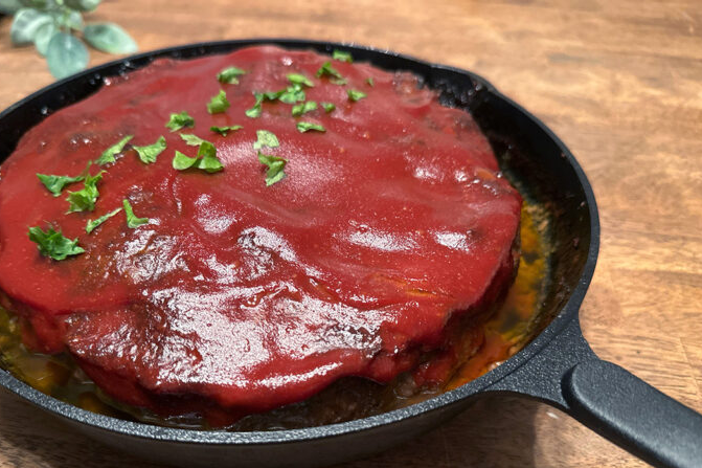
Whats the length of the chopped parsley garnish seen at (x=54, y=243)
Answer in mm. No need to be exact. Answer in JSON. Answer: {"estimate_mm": 23}
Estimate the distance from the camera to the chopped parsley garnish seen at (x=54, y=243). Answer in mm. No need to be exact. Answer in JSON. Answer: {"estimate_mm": 383}
